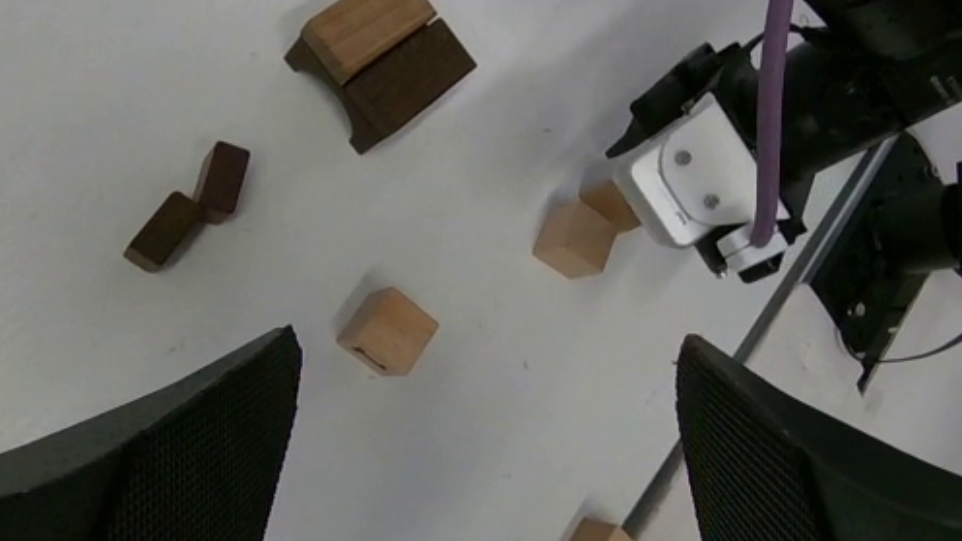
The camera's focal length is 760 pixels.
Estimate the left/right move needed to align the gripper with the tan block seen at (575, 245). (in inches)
About 1.4 inches right.

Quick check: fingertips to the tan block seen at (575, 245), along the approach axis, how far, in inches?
7.2 inches along the approach axis.

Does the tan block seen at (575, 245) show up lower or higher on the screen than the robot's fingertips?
The tan block seen at (575, 245) is higher in the shot.

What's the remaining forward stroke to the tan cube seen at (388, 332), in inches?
The tan cube seen at (388, 332): 4.3 inches.

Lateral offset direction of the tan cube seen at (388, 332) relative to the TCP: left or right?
Left, as far as I can tell.

